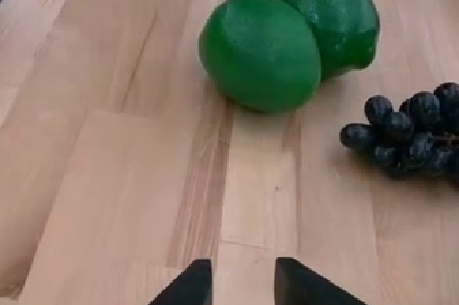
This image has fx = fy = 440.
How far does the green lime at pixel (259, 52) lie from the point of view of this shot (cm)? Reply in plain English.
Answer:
The z-distance from the camera to the green lime at pixel (259, 52) is 26.0 cm.
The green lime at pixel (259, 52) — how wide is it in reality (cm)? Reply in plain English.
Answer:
The real-world width of the green lime at pixel (259, 52) is close to 7.9 cm.
